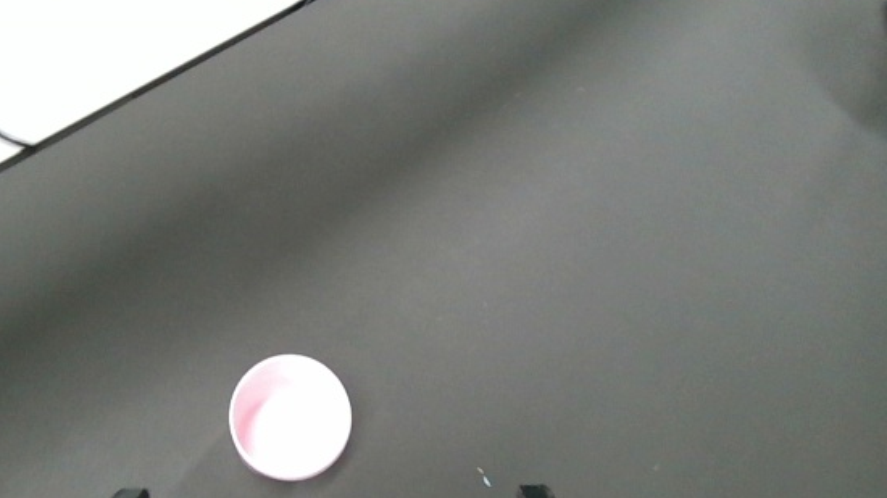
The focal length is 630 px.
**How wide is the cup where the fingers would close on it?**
8.8 centimetres.

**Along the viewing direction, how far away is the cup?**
45.9 centimetres.

